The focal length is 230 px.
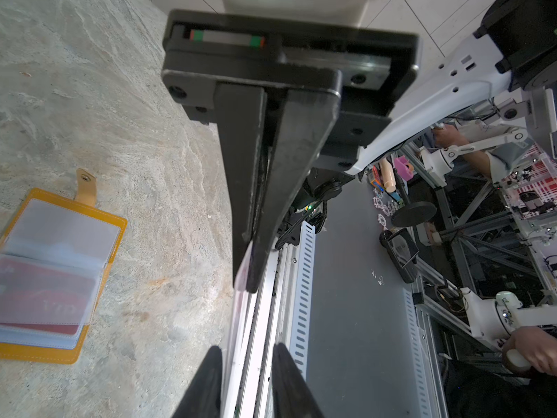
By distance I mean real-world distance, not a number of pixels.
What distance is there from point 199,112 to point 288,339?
0.372 metres

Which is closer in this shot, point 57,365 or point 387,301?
point 57,365

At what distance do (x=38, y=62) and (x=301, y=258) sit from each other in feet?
1.689

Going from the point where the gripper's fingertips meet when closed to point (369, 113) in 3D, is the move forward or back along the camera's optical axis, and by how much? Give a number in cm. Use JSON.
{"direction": "forward", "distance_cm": 2.5}

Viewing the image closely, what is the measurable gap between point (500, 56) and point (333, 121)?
0.315 m

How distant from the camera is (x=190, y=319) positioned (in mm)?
298

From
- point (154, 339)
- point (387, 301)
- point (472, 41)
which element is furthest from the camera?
point (387, 301)

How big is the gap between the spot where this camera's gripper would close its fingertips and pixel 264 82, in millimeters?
100

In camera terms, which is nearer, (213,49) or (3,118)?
(213,49)

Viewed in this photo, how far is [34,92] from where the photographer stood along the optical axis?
0.916 feet

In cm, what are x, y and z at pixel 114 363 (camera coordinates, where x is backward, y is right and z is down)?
(-22.7, -18.1, 16.0)

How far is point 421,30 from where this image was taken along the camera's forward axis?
569mm

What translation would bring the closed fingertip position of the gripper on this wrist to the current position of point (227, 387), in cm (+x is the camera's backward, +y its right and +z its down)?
(-20.4, -5.5, 16.7)

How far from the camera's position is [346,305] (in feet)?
1.682

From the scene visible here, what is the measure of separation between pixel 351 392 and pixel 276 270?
0.797ft

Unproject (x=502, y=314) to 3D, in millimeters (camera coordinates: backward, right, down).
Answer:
(-821, 693, 311)

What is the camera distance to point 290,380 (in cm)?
7.0

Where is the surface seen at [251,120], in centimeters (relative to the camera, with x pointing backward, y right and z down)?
(-9.1, -1.1, -3.2)

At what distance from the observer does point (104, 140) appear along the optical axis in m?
0.315

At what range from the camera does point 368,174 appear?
2.786 ft

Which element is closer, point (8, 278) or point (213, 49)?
point (213, 49)

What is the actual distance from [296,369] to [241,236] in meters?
0.049

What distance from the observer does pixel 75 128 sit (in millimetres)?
296

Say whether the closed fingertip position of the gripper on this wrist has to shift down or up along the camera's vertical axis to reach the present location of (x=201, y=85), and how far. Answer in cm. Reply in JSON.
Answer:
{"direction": "up", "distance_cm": 10.2}

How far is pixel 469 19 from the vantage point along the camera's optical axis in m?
0.548

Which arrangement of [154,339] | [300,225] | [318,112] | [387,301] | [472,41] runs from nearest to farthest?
[318,112] → [154,339] → [472,41] → [300,225] → [387,301]

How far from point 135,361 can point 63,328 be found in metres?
0.083
